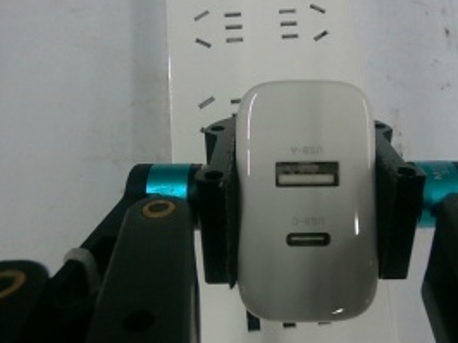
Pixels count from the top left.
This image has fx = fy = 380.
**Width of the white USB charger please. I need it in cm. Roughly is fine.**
about 3 centimetres

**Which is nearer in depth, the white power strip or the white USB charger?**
the white USB charger

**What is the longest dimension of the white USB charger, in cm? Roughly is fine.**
about 6 centimetres

